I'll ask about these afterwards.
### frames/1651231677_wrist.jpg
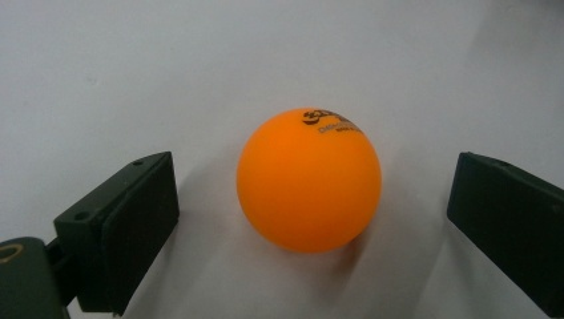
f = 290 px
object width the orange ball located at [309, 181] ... 37 millimeters
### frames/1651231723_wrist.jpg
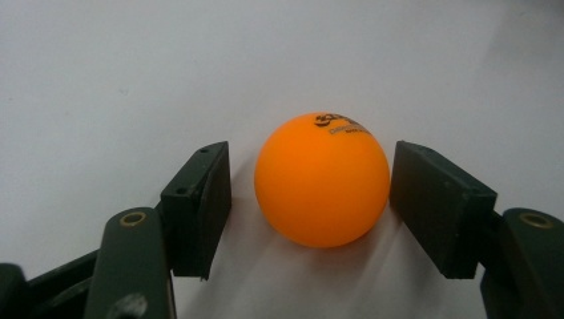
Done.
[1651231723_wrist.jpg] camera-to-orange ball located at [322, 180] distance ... 71 millimeters
